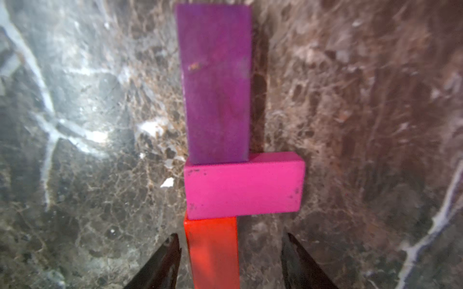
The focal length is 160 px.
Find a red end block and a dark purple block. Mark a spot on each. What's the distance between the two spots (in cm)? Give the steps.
Red end block: pixel (211, 235), depth ≈ 9.1 cm
Dark purple block: pixel (214, 27), depth ≈ 6.2 cm
Gap across the image ≈ 8.9 cm
Depth gap = 9.1 - 6.2 = 2.9 cm
Total distance = √(gap across the image² + depth gap²) = √(8.9² + 2.9²) = 9.4 cm
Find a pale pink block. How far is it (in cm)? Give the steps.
Position in the image: (256, 187)
Opposite edges: (185, 190), (303, 180)
Span in pixels = √((303 - 185)² + (190 - 180)²) = 118 px
Actual span ≈ 6.0 cm
Distance from the camera = focal length × actual span / span in pixels = 160 × 6.0 / 118 = 8.1 cm
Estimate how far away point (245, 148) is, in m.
0.077
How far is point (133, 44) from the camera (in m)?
0.073
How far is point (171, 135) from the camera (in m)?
0.087
